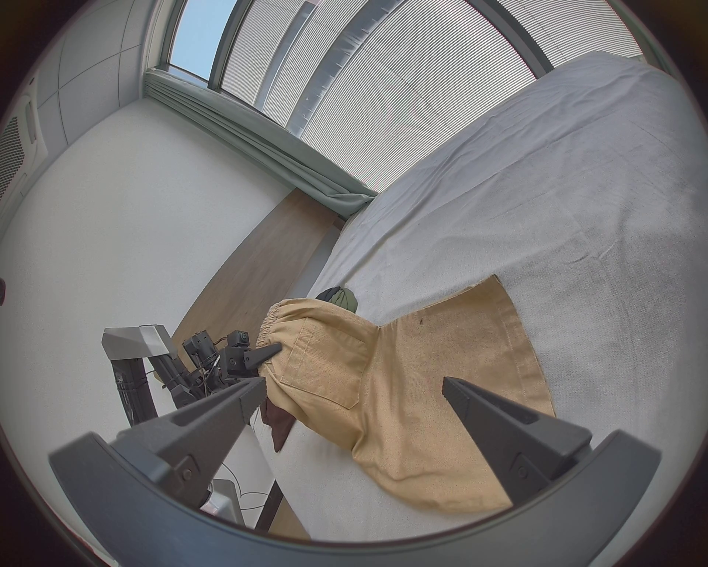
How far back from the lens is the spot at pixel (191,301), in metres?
0.778 m
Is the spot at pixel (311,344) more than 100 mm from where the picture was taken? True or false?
true
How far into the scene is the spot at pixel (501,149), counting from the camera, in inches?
14.2 in
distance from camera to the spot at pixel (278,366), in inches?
9.9 in
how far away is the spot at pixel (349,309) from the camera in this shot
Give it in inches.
20.2 in
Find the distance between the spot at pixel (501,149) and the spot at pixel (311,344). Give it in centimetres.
64.9 cm
